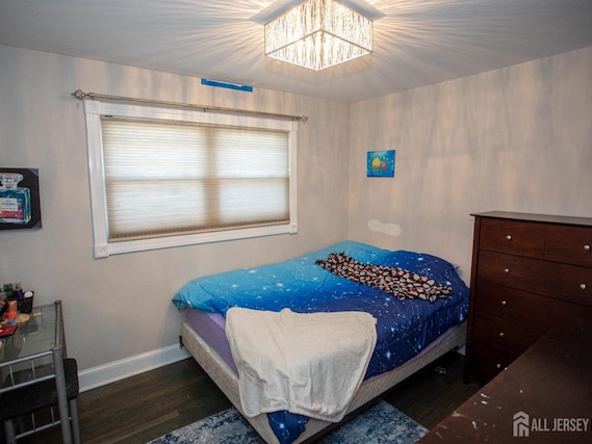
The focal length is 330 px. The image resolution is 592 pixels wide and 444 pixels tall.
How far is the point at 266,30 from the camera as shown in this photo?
1.77 metres

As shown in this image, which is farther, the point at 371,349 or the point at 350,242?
the point at 350,242

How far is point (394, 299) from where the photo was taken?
2441mm

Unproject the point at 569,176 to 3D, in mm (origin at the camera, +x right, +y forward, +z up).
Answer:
(1914, 2345, 320)

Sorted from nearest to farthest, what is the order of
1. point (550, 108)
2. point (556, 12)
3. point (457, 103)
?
point (556, 12)
point (550, 108)
point (457, 103)

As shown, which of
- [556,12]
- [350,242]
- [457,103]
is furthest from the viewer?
[350,242]

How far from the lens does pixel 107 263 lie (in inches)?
98.6

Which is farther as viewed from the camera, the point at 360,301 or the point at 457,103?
the point at 457,103

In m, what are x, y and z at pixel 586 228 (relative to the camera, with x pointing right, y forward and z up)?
(1.67, 1.93, -0.04)

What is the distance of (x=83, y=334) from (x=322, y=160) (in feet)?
8.92

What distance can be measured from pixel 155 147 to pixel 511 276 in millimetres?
2789

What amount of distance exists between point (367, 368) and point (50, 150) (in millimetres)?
2520

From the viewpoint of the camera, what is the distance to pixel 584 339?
53.0 inches

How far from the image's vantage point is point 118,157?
2.49 meters

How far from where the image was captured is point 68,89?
2253mm

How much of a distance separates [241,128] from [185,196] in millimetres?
823

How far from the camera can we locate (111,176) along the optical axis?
8.15ft

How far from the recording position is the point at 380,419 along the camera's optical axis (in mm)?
2174

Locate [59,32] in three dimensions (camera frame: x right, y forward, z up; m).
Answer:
(-1.36, 1.87, 1.09)

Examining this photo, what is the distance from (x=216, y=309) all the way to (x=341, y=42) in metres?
1.88

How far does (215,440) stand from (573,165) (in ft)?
9.77

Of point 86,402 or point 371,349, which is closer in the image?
point 371,349

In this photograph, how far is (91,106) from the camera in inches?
91.4
